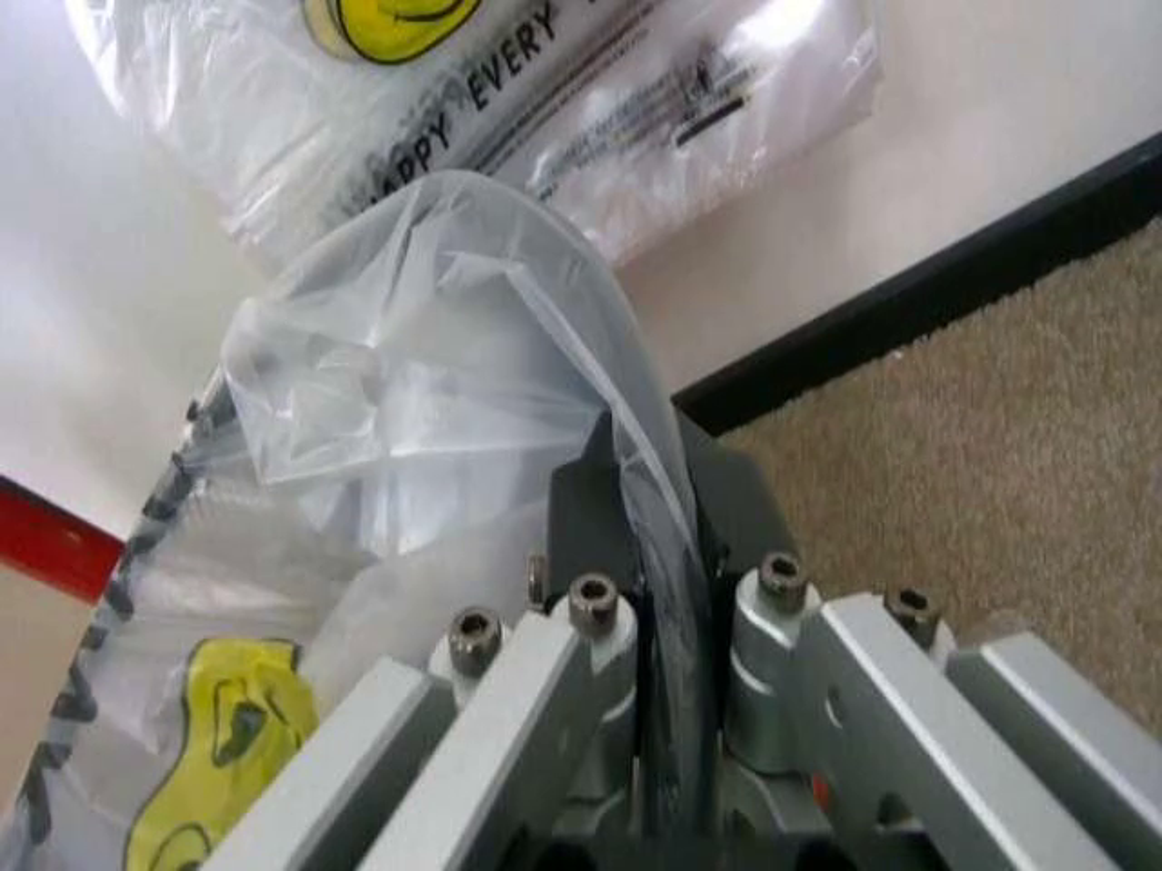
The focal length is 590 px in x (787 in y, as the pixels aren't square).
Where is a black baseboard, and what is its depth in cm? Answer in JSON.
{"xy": [1108, 204], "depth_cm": 35.7}
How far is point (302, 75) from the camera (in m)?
0.318
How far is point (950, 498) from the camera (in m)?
0.385
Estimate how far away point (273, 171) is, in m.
0.342
